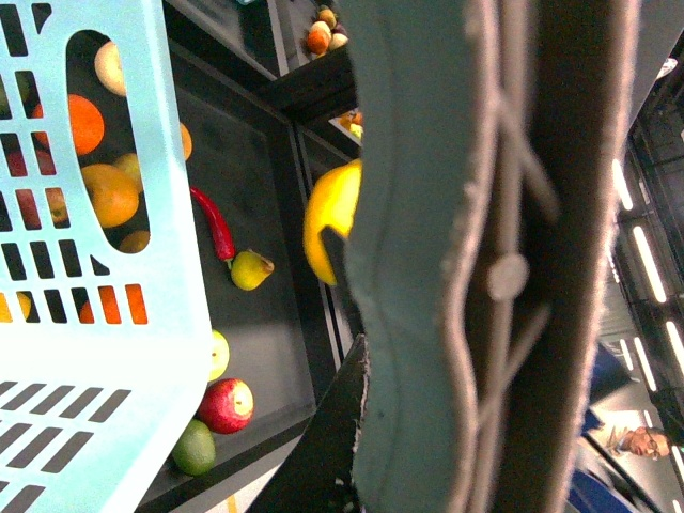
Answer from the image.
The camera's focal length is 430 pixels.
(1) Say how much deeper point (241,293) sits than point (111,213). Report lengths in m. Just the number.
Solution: 0.278
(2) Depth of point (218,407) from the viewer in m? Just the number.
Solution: 0.628
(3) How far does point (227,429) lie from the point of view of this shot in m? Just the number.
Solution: 0.636
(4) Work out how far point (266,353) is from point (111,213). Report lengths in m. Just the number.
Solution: 0.405
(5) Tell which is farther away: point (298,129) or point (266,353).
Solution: point (298,129)
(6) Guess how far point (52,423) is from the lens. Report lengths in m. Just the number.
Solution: 0.222
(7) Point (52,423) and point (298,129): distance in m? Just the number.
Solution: 0.912
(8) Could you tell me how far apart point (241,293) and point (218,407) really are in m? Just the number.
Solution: 0.234
